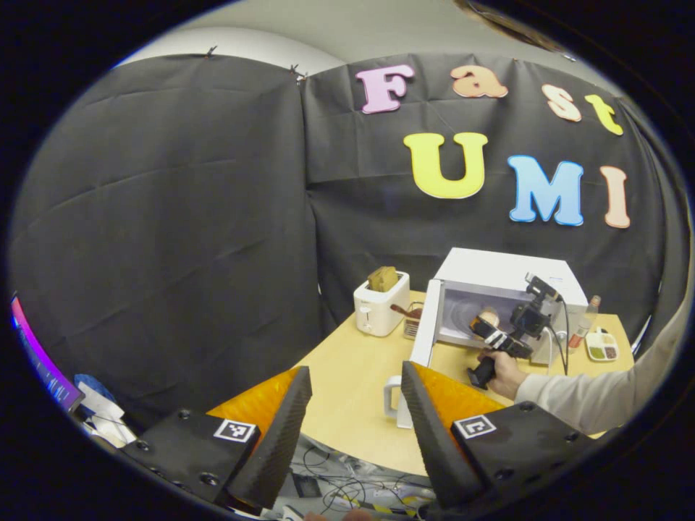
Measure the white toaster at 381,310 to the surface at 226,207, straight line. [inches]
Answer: 28.1 inches
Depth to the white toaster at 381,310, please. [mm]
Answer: 708 millimetres
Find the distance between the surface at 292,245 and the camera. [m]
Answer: 1.053 metres
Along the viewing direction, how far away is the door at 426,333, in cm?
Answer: 40.6 centimetres
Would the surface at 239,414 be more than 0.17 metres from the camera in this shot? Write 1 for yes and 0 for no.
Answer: 0
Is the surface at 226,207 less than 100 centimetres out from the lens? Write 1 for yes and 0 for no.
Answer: 1
